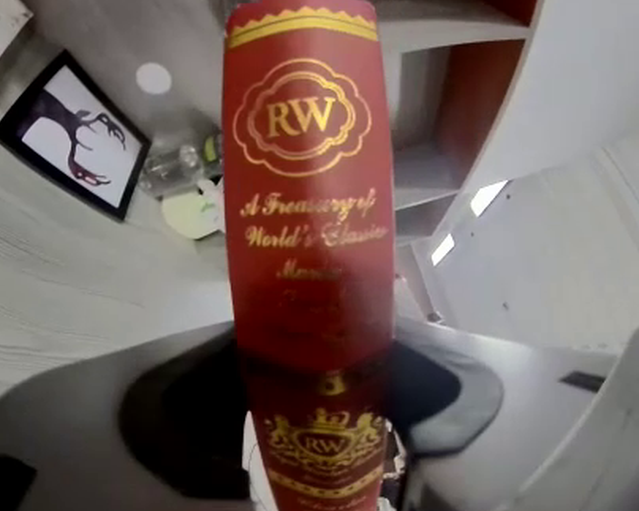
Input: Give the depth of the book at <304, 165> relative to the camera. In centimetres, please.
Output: 6.1 centimetres
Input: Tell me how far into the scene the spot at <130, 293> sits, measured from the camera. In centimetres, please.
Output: 27.5 centimetres
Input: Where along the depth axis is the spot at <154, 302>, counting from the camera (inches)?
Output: 12.5 inches
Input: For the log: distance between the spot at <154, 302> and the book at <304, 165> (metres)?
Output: 0.367 metres
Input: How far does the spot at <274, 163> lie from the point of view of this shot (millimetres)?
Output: 62 millimetres
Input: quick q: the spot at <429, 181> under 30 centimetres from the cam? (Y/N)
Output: N
